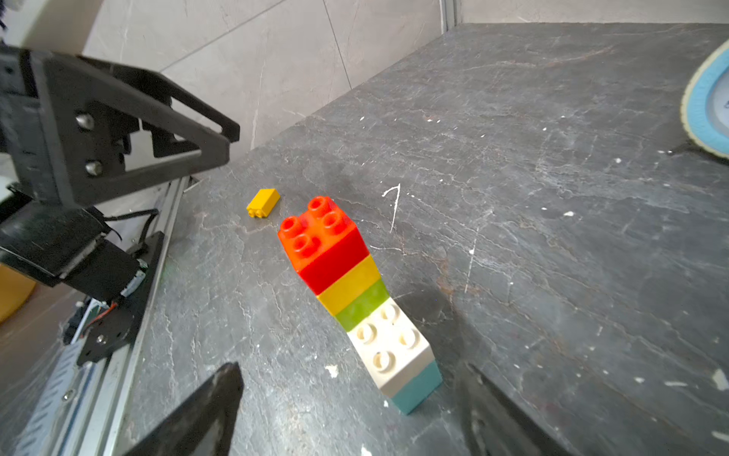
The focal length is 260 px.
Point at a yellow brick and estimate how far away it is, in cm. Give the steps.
Location: (343, 292)
Endpoints: (325, 307), (376, 266)
Apparent size = √((376 − 325)² + (307 − 266)²) = 65 px
True size ≈ 3.1 cm
Distance = focal length × true size ÷ apparent size = 260 × 3.1 ÷ 65 = 12.4 cm
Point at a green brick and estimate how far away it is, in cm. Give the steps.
Location: (376, 295)
Endpoints: (341, 324), (385, 287)
Apparent size = √((385 − 341)² + (324 − 287)²) = 57 px
True size ≈ 3.0 cm
Distance = focal length × true size ÷ apparent size = 260 × 3.0 ÷ 57 = 13.7 cm
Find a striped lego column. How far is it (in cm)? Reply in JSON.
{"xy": [325, 247], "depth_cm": 11.1}
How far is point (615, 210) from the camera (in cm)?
18.9
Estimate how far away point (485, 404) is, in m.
0.07
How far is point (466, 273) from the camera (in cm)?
20.1
